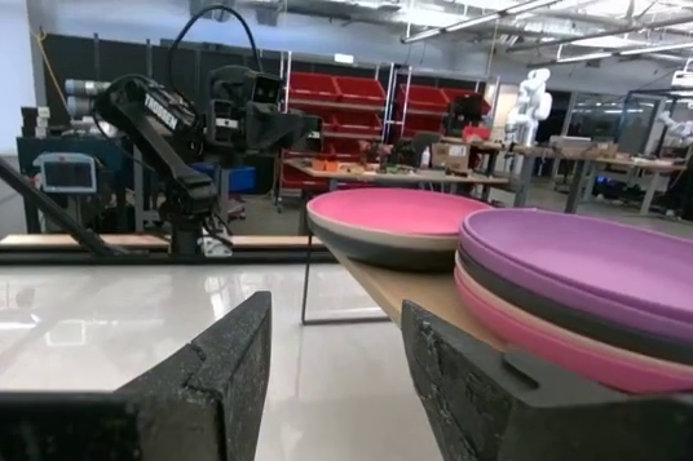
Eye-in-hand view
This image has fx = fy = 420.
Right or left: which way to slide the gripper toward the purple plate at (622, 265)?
Right!
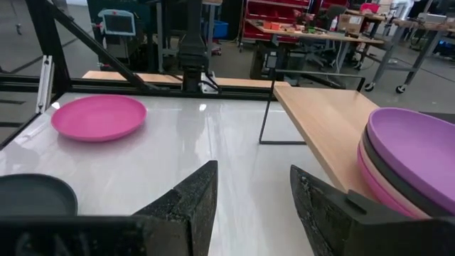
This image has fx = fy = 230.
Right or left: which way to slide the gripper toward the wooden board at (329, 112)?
Right!
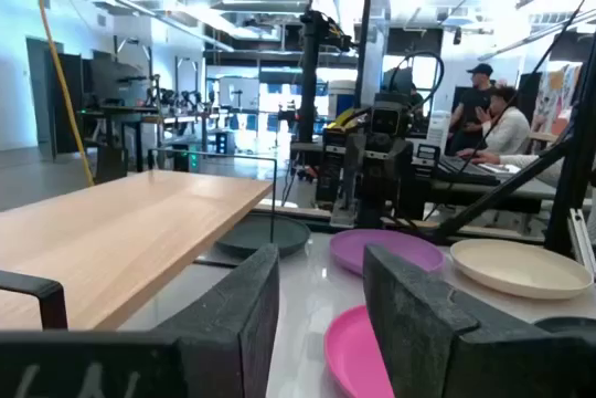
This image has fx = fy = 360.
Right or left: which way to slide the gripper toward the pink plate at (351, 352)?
Right!
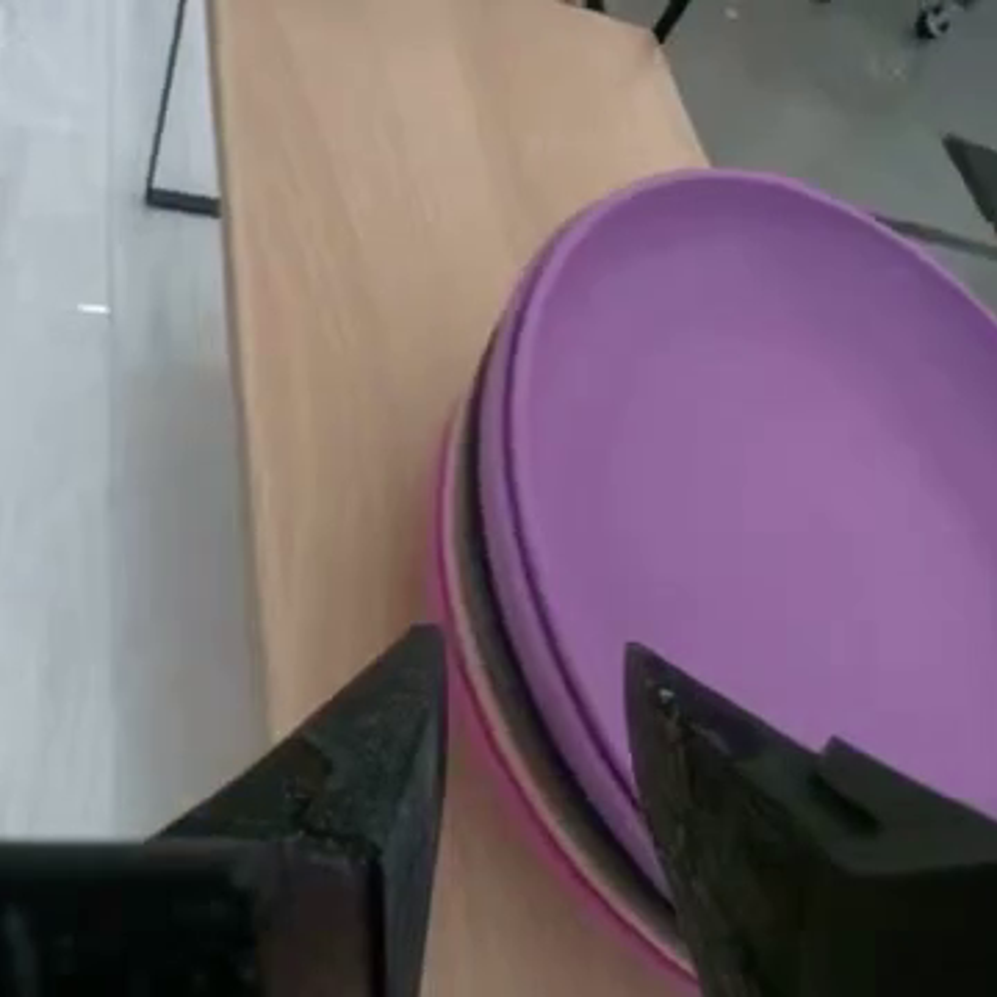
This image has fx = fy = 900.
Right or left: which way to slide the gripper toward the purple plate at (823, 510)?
Right!
